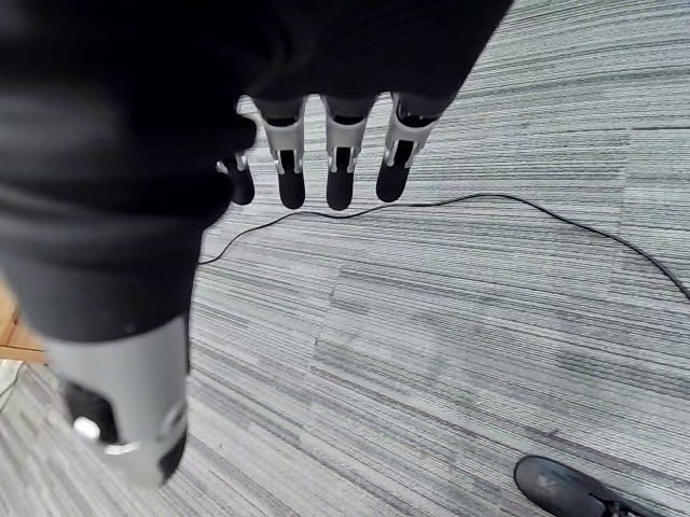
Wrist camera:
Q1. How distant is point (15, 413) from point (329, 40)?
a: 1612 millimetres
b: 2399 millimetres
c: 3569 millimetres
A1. a: 1612 millimetres

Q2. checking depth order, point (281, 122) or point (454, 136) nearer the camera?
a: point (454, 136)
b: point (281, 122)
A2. b: point (281, 122)

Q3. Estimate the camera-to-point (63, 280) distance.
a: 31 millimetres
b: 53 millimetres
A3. b: 53 millimetres

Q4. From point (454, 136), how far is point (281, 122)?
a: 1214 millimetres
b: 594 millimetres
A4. b: 594 millimetres

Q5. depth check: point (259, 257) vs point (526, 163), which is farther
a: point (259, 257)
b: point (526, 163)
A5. a: point (259, 257)

